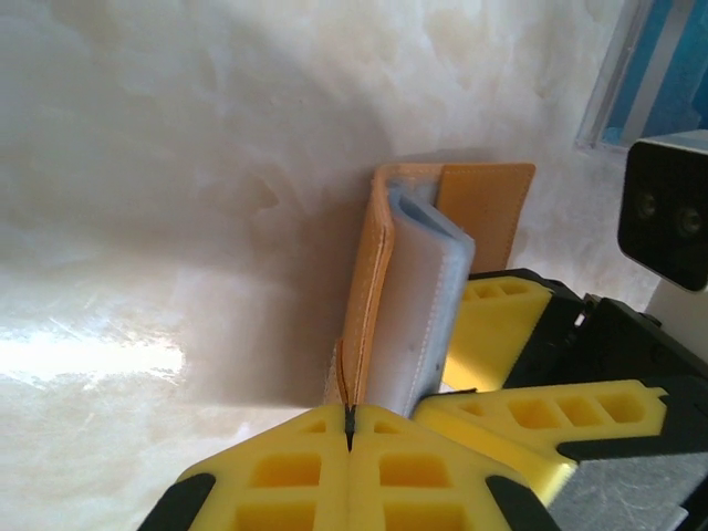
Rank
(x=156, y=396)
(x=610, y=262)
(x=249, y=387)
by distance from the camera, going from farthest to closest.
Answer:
(x=610, y=262) > (x=249, y=387) > (x=156, y=396)

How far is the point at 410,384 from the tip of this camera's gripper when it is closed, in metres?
0.026

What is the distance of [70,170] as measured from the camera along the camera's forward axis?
0.095 meters

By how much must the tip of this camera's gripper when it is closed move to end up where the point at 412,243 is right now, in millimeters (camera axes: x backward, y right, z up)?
(-14, 15, 41)

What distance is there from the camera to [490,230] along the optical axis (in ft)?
0.619

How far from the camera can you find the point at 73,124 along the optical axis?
92 mm

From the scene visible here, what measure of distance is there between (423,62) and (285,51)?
0.054m

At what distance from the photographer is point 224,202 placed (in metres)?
0.120

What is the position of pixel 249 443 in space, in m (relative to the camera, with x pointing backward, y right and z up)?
(-0.073, -0.016, -0.029)

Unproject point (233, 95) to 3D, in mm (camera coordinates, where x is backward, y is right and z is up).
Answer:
(-112, -29, 45)

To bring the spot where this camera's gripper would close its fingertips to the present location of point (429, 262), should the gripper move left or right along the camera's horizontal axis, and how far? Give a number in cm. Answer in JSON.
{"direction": "right", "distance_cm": 1.9}

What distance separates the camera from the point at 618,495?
3.94 inches

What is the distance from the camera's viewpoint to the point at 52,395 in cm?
10.9

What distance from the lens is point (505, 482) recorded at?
0.062m

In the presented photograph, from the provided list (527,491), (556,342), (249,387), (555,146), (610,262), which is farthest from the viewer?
(610,262)

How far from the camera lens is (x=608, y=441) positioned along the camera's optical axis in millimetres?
100

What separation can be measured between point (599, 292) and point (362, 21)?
1.007ft

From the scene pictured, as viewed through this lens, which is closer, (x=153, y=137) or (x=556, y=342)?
(x=153, y=137)

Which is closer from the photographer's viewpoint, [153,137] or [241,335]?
[153,137]

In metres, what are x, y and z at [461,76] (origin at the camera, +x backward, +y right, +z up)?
(-0.161, 0.043, 0.072)

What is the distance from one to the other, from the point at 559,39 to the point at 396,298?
15.7 centimetres

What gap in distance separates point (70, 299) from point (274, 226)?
0.057m

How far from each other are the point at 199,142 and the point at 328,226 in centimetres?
5.1

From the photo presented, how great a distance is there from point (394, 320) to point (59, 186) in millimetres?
84

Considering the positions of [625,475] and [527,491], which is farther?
[625,475]

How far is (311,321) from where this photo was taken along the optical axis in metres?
0.157

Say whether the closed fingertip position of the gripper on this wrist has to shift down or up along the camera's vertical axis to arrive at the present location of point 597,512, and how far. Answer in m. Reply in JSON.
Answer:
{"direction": "down", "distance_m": 0.024}
